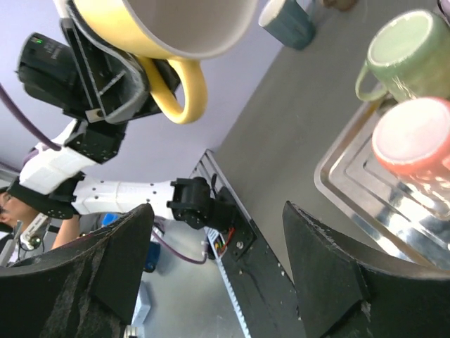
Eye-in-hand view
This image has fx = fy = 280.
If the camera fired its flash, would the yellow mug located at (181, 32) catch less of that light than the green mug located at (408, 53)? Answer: no
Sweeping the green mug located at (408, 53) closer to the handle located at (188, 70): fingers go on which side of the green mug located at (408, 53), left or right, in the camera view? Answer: right
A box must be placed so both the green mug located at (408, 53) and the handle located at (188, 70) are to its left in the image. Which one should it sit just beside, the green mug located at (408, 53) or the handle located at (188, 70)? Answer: the green mug
